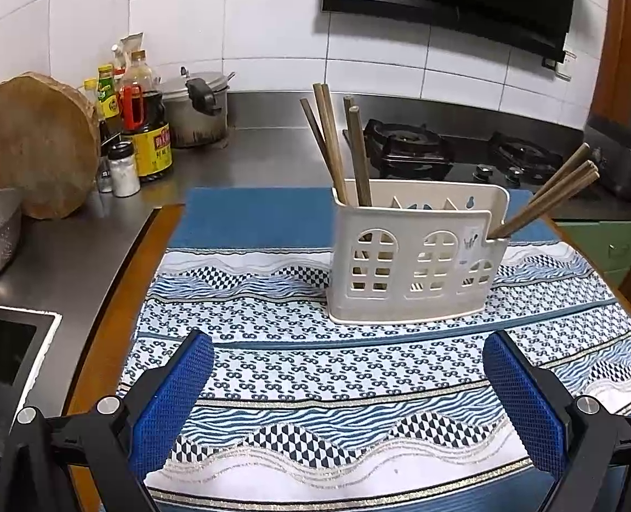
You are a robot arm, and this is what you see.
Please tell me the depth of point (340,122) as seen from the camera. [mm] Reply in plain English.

The camera is separated from point (340,122) by 1020 mm.

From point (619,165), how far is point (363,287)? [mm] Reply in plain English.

As the crow flies, point (619,165) to point (363,287) is 1058 mm.

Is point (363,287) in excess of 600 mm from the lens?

no

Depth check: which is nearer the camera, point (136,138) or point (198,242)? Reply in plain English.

In the depth comparison of point (136,138) and point (198,242), the closer one is point (198,242).

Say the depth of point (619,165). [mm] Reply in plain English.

Seen from the camera, point (619,165) lies at a depth of 733 mm.

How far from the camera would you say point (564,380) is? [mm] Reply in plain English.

Point (564,380) lies at roughly 283 mm from the camera.

